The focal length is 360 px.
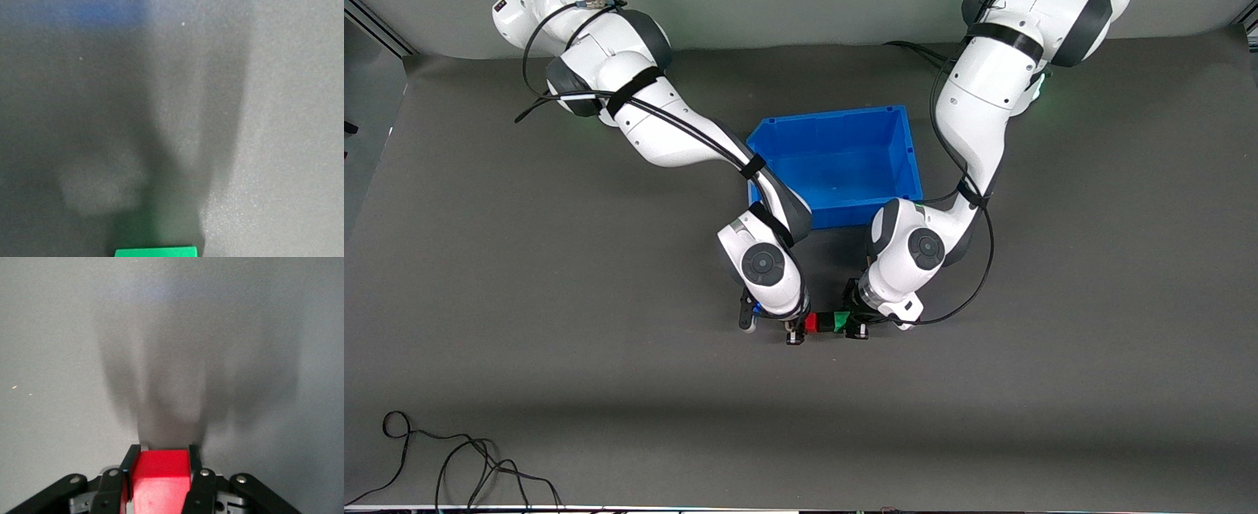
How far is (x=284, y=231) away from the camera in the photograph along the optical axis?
0.524 feet

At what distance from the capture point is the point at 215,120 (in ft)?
0.437

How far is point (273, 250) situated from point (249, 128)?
6.6cm

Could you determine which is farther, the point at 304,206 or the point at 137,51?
the point at 304,206

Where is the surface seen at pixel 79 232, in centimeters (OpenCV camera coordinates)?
(-3.9, 4.3, 14.7)

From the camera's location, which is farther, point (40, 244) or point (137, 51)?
point (40, 244)

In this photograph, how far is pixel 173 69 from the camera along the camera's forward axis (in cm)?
12.4

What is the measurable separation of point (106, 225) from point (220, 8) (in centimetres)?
9.4

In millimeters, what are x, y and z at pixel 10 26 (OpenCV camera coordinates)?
(-49, -31, 113)

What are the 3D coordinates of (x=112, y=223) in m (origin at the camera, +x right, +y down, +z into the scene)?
(-0.025, 0.039, 0.146)

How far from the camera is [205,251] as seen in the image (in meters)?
0.159

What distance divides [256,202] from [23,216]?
95mm

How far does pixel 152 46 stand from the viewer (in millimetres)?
120

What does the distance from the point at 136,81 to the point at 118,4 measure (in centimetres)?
2.5

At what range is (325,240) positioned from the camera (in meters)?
0.165

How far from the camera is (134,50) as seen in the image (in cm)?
12.0

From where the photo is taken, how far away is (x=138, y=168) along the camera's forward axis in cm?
13.8

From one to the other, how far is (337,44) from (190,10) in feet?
0.174

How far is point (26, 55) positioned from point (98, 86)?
2.4 cm

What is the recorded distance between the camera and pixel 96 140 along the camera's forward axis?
13.1 centimetres

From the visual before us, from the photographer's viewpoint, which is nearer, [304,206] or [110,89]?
[110,89]
